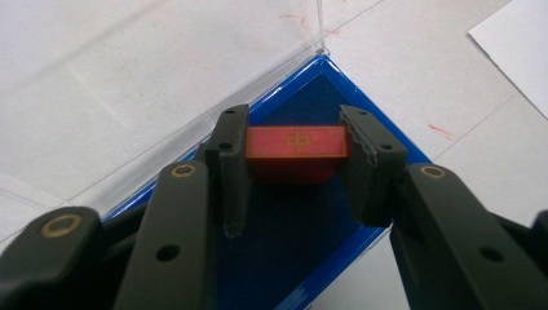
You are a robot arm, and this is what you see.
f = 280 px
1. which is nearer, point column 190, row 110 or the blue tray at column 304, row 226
It's the blue tray at column 304, row 226.
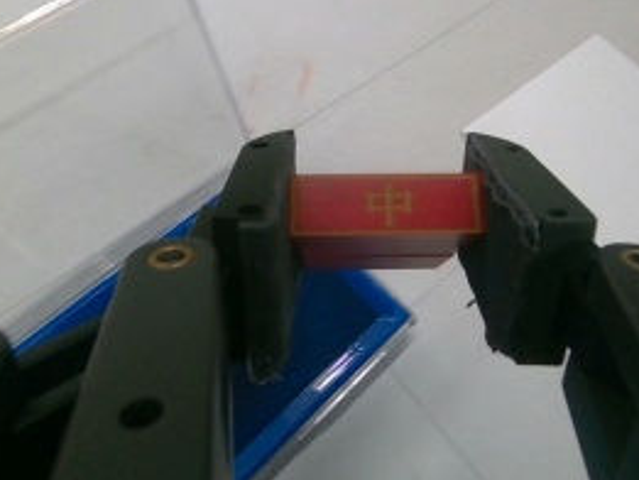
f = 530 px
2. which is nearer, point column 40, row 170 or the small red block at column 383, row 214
It's the small red block at column 383, row 214.
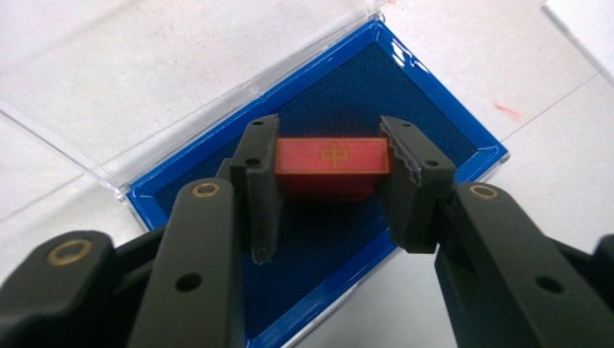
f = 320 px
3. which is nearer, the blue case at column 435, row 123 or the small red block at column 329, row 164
It's the small red block.
